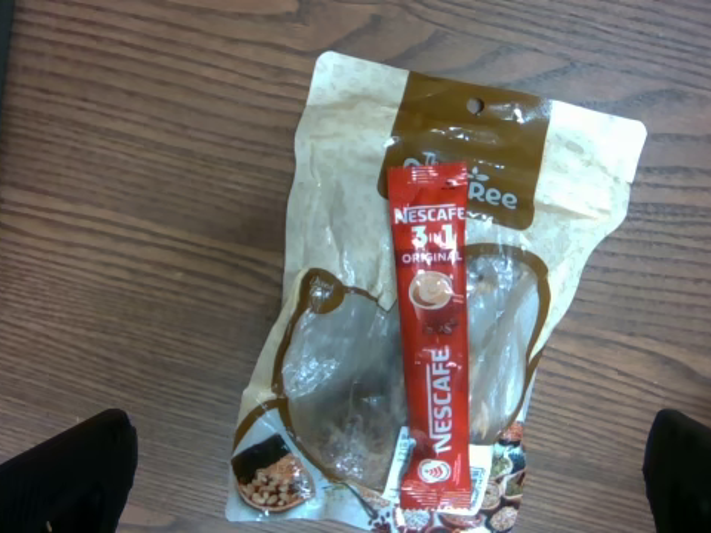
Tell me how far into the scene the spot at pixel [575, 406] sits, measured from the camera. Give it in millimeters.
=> 242 mm
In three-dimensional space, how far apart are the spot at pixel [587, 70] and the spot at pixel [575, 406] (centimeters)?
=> 16.6 cm
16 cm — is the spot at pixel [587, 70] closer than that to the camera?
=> No
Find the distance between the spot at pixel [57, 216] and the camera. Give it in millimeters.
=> 253 mm
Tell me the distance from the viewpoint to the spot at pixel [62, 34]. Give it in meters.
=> 0.239 m
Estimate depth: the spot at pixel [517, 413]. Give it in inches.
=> 9.0 in
